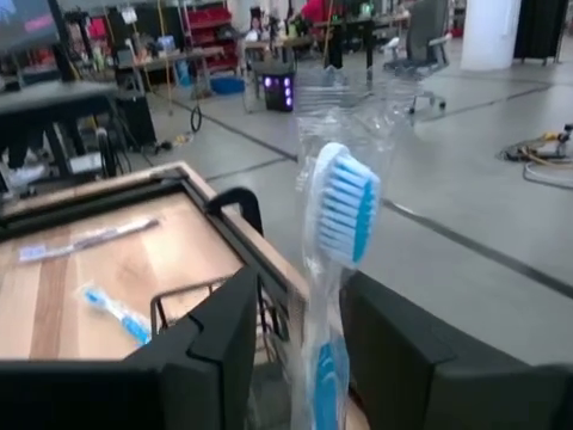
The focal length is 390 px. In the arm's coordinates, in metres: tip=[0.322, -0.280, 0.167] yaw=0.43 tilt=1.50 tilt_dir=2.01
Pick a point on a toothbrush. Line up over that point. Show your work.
Toothbrush: at (98, 299)
Going straight down, the gripper lands: below the picture
Error right in the picture: about -0.201 m
Error up in the picture: about 0.240 m
Picture right, in the arm's axes = (cos(yaw), sin(yaw)) = (cos(0.43), sin(0.43)) = (0.909, 0.417)
Picture up, in the arm's axes = (-sin(yaw), cos(yaw)) = (-0.417, 0.909)
Move = error right * picture right + error up * picture up = -0.201 * (0.909, 0.417) + 0.240 * (-0.417, 0.909) = (-0.283, 0.134) m
Target = tip + move = (0.322, -0.280) + (-0.283, 0.134) = (0.039, -0.146) m
Distance to move = sqrt((-0.283)^2 + 0.134^2) = 0.313 m
Lined up before moving (within 0.02 m)? 0.313 >= 0.02, so no
